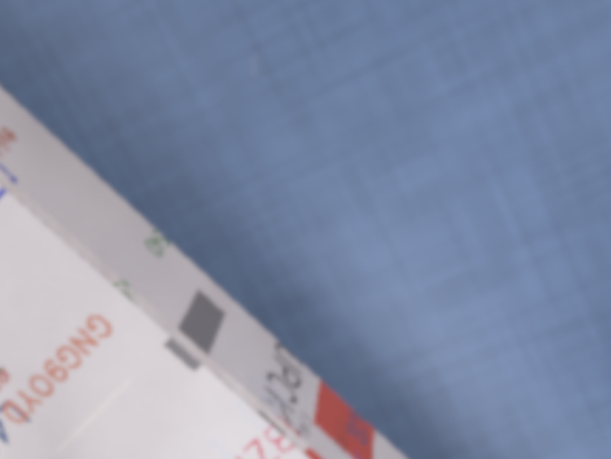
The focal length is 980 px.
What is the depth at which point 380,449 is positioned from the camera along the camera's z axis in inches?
5.92

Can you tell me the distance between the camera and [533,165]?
14.0 cm

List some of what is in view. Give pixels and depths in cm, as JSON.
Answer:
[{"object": "book", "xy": [41, 443], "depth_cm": 13.4}]

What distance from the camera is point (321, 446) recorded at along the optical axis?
0.444ft

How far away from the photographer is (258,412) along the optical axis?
0.131 meters
